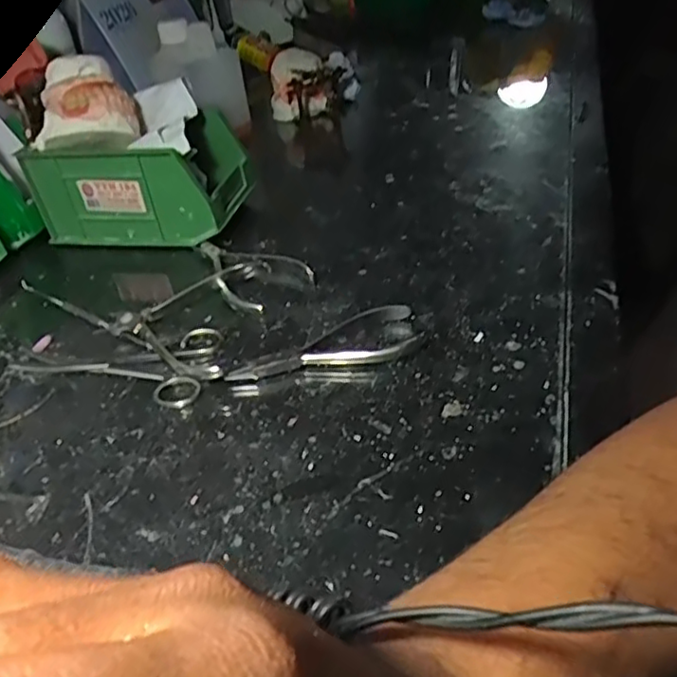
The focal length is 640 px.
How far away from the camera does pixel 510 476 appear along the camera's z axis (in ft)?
1.032

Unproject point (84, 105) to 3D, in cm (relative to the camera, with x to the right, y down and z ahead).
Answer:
(-20.5, -18.8, 51.3)

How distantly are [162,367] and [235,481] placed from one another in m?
0.116

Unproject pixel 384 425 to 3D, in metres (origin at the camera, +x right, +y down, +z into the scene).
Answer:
(0.025, 0.048, 0.352)

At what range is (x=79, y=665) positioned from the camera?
0.270ft

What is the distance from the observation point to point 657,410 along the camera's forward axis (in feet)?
0.856

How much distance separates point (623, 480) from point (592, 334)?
0.631 ft

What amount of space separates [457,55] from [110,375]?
52.08 inches

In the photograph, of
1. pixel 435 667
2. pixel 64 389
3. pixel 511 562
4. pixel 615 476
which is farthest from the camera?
pixel 64 389

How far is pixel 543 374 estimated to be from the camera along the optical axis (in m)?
0.371

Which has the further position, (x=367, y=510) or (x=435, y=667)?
(x=367, y=510)

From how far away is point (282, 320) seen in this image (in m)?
0.445

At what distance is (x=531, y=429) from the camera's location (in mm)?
338

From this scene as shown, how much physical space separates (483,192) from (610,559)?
0.435 metres

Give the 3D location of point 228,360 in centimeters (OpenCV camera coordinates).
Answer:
(-7.1, 1.5, 41.4)

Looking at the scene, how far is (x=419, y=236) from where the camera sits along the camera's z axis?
0.521 meters

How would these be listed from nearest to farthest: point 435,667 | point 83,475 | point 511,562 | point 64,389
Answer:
point 435,667
point 511,562
point 83,475
point 64,389

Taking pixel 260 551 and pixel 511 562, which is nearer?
pixel 511 562

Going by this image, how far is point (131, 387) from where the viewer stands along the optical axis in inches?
15.97

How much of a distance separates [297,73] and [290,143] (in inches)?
3.35

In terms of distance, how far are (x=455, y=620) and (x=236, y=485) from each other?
19.9 cm

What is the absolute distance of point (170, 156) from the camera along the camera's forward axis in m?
0.499

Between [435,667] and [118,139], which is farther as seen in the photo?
[118,139]
